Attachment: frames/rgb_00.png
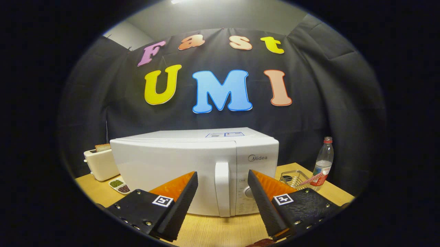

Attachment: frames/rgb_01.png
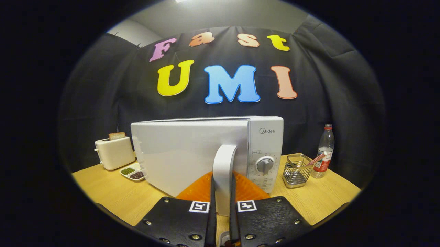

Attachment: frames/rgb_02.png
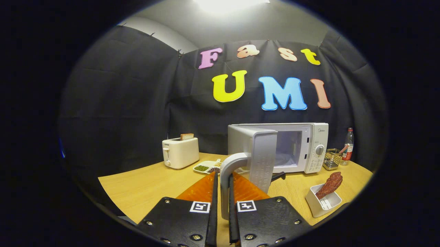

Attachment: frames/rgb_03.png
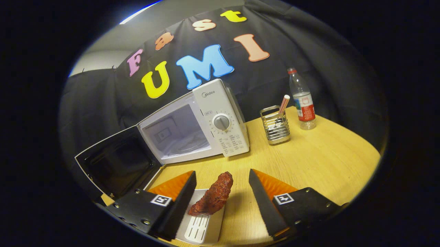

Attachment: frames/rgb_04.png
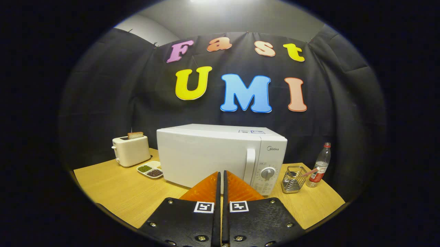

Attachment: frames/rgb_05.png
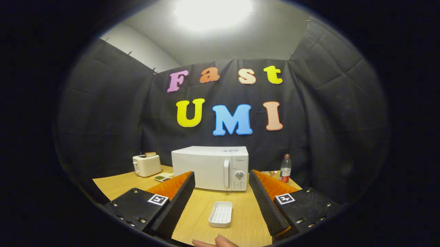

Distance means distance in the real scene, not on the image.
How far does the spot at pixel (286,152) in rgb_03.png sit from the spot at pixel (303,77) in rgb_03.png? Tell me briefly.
They're about 633 mm apart.

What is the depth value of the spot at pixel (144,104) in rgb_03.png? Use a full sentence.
The camera is 782 mm from the spot at pixel (144,104) in rgb_03.png.

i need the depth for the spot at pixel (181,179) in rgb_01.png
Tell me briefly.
Depth: 166 mm.

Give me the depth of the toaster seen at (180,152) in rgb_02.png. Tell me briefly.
Somewhere near 489 mm.

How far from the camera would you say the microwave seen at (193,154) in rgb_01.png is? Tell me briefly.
Estimated at 150 mm.

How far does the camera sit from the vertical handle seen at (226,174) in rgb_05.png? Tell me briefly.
It's about 470 mm away.

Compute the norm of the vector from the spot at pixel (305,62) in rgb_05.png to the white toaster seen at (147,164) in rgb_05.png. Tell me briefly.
1661 mm or so.

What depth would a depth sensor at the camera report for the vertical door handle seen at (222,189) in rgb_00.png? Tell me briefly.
Roughly 145 mm from the viewpoint.

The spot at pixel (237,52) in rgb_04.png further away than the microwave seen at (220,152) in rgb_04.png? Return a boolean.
True

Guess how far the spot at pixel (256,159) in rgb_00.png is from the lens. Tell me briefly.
Its depth is about 166 mm.

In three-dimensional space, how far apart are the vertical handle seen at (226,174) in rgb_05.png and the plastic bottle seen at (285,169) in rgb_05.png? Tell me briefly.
About 300 mm, straight-line.

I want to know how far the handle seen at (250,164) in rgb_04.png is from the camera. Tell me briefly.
253 mm or so.

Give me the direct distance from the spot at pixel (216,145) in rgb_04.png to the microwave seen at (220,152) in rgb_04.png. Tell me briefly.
Best guess: 25 mm.

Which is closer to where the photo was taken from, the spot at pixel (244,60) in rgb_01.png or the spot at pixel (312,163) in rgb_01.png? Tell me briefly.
The spot at pixel (312,163) in rgb_01.png is nearer.

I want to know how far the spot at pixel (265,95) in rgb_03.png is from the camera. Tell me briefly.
It's roughly 630 mm from the lens.

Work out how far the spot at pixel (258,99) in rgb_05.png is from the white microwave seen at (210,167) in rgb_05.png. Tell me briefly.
Roughly 798 mm in a straight line.

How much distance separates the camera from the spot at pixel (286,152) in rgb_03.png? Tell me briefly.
Looks like 247 mm.

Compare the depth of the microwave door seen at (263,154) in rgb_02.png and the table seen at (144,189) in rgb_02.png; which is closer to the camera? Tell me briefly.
The closer one is the microwave door.

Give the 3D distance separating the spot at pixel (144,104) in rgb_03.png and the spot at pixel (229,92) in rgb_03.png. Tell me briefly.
Best guess: 848 mm.

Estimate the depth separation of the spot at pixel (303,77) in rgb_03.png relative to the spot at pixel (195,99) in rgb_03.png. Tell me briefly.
The gap is 244 mm.

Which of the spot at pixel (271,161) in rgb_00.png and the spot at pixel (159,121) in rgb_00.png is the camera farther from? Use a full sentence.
The farther one is the spot at pixel (159,121) in rgb_00.png.

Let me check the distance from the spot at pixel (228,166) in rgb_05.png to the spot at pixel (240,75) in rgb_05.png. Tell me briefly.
My estimate is 1012 mm.

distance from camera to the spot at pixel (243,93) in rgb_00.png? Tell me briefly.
About 607 mm from the camera.

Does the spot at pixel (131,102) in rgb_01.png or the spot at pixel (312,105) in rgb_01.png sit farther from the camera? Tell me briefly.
the spot at pixel (131,102) in rgb_01.png

